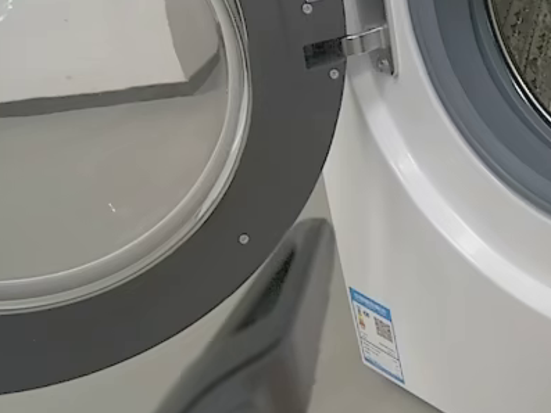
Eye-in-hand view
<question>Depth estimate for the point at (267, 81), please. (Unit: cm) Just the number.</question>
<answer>50.9</answer>
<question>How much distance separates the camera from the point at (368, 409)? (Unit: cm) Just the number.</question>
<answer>76.6</answer>
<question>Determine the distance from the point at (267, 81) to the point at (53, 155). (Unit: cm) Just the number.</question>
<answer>14.7</answer>
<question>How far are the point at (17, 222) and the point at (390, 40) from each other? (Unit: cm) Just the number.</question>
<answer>29.4</answer>
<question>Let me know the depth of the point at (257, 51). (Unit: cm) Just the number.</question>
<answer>49.5</answer>
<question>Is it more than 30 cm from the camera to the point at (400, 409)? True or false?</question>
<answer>true</answer>
